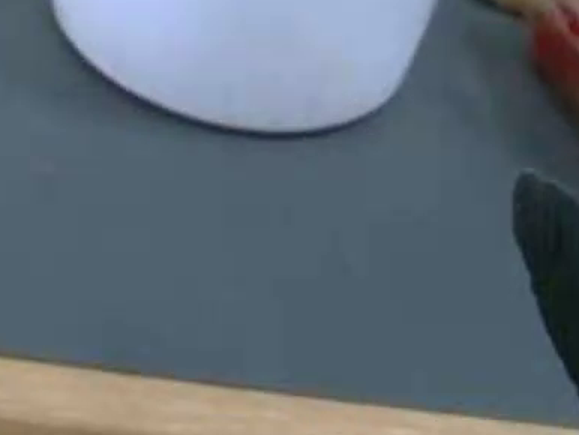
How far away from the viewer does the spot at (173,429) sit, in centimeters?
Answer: 21.8 cm
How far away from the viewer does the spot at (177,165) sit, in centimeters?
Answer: 29.8 cm
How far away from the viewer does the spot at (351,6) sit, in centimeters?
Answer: 29.7 cm
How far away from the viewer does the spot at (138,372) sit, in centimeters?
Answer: 22.7 cm
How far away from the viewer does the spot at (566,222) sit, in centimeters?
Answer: 11.8 cm
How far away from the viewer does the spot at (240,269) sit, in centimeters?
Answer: 26.9 cm
